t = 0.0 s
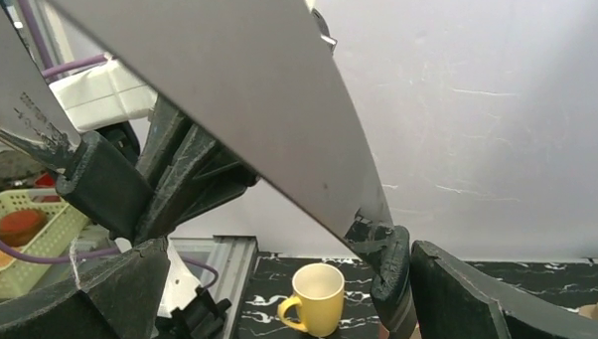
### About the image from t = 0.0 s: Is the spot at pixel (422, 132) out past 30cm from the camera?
Yes.

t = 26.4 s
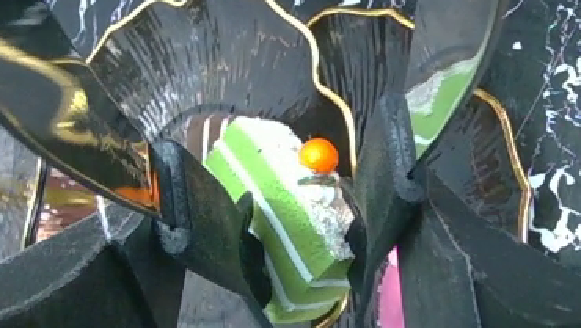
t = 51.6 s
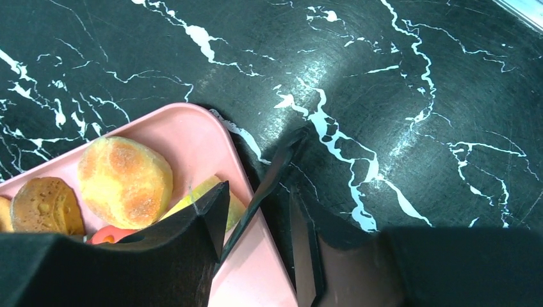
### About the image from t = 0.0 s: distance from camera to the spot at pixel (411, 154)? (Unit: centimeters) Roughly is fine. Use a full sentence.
Measured from the camera, the spot at pixel (411, 154) is 79cm away.

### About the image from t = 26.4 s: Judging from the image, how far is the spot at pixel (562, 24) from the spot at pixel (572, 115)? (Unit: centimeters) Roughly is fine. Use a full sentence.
In the real scene, the spot at pixel (562, 24) and the spot at pixel (572, 115) are separated by 5cm, point to point.

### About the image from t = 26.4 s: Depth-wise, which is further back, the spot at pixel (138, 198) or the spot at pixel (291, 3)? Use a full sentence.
Between the spot at pixel (138, 198) and the spot at pixel (291, 3), the one lying at greater depth is the spot at pixel (291, 3).

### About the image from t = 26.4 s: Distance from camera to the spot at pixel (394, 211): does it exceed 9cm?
Yes.

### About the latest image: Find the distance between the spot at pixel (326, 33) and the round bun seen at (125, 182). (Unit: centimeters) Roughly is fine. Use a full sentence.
The distance separating the spot at pixel (326, 33) and the round bun seen at (125, 182) is roughly 16cm.

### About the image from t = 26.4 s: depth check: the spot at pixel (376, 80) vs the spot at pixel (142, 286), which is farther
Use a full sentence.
Between the spot at pixel (376, 80) and the spot at pixel (142, 286), the object deeper in the scene is the spot at pixel (376, 80).

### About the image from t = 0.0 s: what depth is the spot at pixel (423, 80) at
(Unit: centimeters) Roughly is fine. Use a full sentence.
As far as I can tell, the spot at pixel (423, 80) is 72cm from the camera.

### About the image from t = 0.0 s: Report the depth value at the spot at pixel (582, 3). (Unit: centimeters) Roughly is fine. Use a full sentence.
The depth at the spot at pixel (582, 3) is 64cm.

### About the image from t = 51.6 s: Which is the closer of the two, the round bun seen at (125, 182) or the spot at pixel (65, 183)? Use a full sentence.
Looking at the round bun seen at (125, 182) and the spot at pixel (65, 183), what sits nearer the lens is the round bun seen at (125, 182).

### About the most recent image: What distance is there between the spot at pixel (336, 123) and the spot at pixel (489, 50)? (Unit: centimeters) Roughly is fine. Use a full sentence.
The distance from the spot at pixel (336, 123) to the spot at pixel (489, 50) is 9cm.

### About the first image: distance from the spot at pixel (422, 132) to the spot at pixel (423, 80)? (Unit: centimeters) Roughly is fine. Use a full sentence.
The distance separating the spot at pixel (422, 132) and the spot at pixel (423, 80) is roughly 10cm.

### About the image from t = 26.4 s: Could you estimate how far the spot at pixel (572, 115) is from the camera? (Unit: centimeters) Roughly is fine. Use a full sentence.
The spot at pixel (572, 115) lies at roughly 34cm from the camera.

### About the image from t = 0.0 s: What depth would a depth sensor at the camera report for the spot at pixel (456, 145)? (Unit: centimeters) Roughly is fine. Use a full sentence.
The spot at pixel (456, 145) sits 77cm from the camera.

